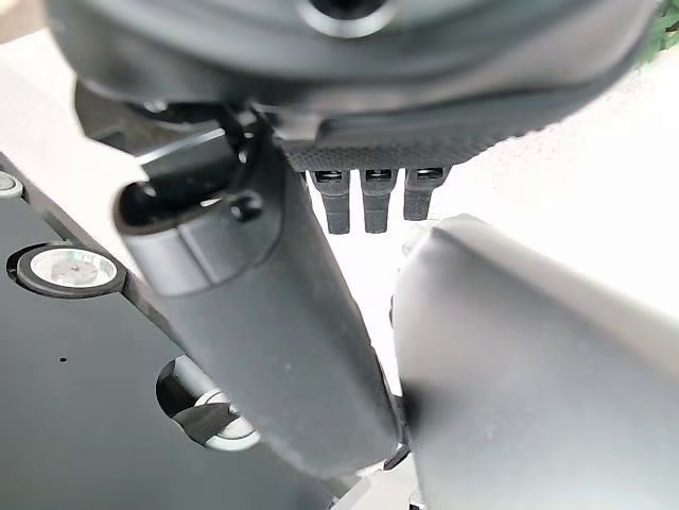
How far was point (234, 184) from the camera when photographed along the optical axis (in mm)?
50

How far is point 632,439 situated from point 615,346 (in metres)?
0.02

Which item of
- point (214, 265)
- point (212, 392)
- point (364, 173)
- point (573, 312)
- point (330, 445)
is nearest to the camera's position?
point (214, 265)

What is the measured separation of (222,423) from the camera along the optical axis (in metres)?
0.54

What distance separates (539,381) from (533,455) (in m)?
0.02

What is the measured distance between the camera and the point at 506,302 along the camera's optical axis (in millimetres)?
111

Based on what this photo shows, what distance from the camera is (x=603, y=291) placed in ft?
0.36

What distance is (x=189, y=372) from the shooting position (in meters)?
0.59

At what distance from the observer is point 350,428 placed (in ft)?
0.23

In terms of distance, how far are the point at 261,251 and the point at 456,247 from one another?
139 millimetres

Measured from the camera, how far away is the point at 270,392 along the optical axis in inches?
2.40

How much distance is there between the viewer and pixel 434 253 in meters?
0.17

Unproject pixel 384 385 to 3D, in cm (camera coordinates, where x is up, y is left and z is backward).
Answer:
(-3.0, -1.2, -7.8)

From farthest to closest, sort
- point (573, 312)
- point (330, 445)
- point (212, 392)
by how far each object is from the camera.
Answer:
point (212, 392) > point (573, 312) > point (330, 445)

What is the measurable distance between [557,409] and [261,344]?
82mm

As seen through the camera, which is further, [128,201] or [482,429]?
[482,429]

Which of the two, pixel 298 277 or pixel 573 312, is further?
pixel 573 312

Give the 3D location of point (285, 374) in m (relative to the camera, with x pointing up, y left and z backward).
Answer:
(-0.021, 0.009, -0.060)

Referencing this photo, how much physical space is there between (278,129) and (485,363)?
0.09 metres

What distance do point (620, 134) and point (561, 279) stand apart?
35.0cm

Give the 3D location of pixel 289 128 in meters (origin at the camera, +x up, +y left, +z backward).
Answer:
(0.026, 0.009, -0.062)

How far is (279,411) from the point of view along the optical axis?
63 mm

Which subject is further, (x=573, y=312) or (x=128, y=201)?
(x=573, y=312)
